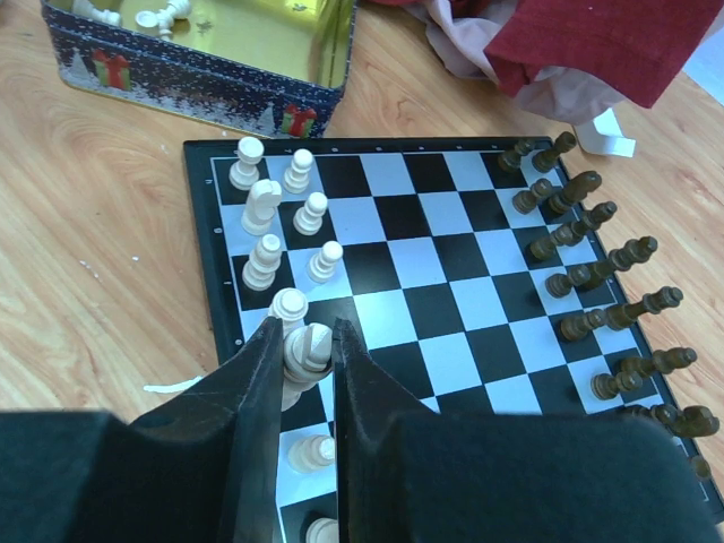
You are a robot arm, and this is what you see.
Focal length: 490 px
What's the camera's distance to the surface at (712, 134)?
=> 52 cm
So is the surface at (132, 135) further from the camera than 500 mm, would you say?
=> No
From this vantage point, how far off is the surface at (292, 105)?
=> 29 cm
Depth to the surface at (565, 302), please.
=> 33 cm
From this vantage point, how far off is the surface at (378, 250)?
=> 29 cm
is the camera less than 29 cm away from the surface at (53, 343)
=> Yes
